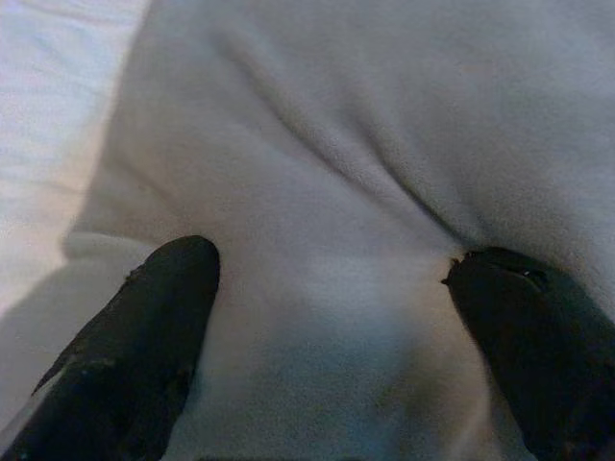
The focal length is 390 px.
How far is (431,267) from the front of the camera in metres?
0.100

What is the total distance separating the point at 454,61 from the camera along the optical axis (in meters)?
0.091

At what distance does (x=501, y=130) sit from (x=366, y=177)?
0.115 feet

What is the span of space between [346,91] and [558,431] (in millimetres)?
87

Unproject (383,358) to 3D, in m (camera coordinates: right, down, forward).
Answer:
(0.017, 0.030, 0.091)

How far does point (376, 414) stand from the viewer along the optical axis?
0.087 meters

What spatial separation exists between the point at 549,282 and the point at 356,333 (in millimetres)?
42

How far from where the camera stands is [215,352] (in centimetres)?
8.4

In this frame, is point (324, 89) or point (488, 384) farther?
point (324, 89)

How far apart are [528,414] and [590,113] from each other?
6.3 cm

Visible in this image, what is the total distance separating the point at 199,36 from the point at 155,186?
5.0 centimetres

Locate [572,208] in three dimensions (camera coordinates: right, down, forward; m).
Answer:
(0.055, -0.005, 0.082)

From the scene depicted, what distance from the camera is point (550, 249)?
0.086m

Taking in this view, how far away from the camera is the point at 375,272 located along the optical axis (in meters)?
0.100

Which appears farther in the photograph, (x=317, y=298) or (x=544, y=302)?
(x=317, y=298)

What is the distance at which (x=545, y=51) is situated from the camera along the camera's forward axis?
0.086 meters

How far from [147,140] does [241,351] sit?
77 mm

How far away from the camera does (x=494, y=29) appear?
8.7 centimetres

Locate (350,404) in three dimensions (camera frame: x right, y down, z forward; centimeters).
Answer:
(0.8, 3.8, 8.6)

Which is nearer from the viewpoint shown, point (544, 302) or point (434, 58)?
point (544, 302)

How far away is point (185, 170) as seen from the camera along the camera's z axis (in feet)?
0.361
